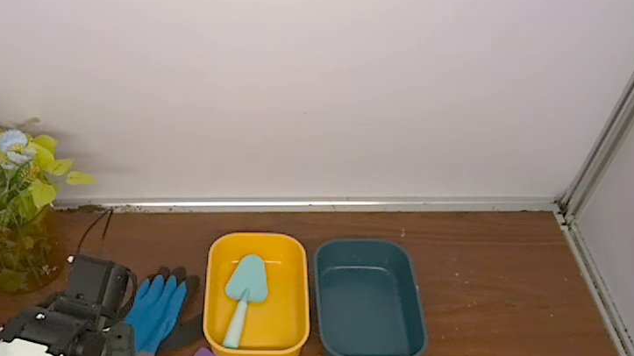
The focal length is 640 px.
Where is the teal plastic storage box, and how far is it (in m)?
(366, 293), 1.089 m
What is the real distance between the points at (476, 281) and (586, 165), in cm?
31.1
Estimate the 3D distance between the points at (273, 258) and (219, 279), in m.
0.104
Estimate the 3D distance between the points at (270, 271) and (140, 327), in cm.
24.6
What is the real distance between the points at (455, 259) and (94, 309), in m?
0.735
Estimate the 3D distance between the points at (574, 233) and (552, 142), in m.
0.219
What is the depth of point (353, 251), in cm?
107.7
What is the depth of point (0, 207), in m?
0.980
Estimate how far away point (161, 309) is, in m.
1.061
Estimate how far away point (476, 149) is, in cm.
114.3
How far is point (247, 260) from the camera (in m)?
1.118
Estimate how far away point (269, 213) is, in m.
1.243
